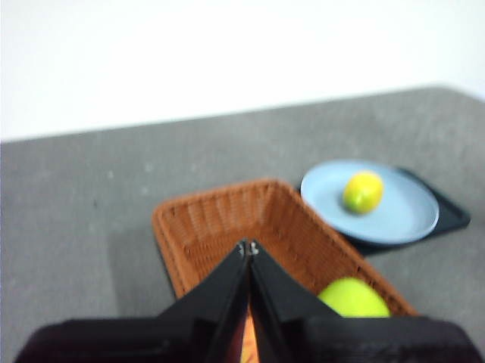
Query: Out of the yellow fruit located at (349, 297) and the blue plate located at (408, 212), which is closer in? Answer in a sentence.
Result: The yellow fruit sits closer.
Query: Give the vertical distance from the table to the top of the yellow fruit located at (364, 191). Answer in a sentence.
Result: It reaches 5.6 cm.
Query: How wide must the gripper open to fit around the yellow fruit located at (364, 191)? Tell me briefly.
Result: 5.2 cm or so.
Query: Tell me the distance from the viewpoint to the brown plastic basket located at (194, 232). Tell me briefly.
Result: 46.0 cm.
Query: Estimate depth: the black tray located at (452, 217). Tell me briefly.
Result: 53.2 cm or so.
